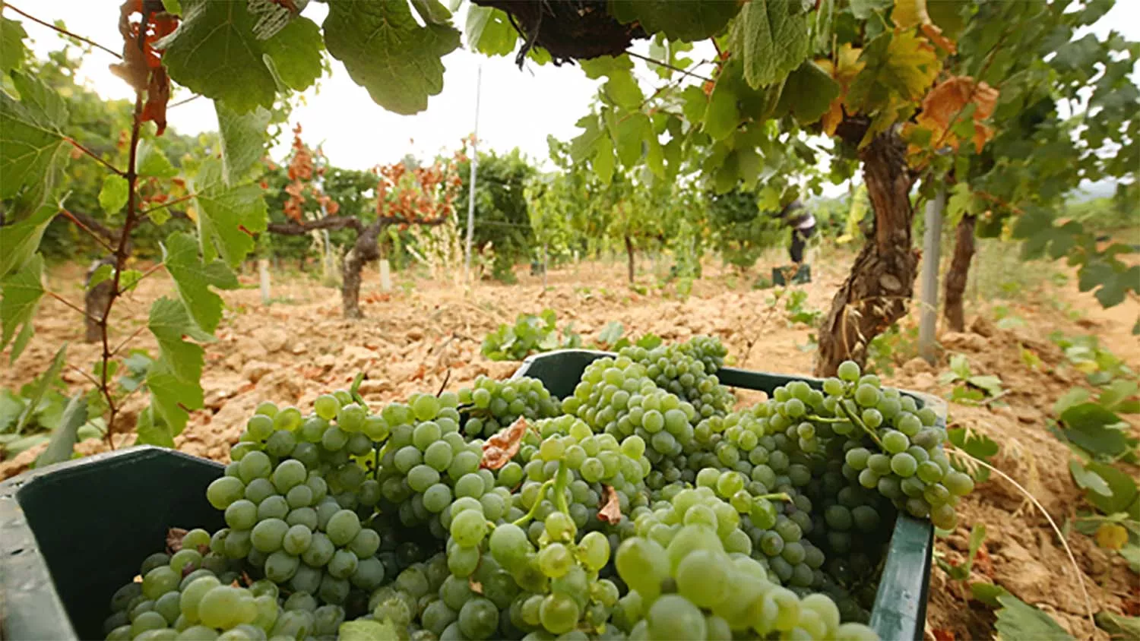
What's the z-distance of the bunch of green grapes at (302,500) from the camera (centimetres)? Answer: About 41.8 centimetres from the camera.
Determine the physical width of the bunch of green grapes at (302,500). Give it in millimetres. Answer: My estimate is 114 millimetres.
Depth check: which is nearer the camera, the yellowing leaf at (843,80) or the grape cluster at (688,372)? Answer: The grape cluster is nearer the lens.
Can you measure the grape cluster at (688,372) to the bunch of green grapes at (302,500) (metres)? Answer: Roughly 0.458 metres.
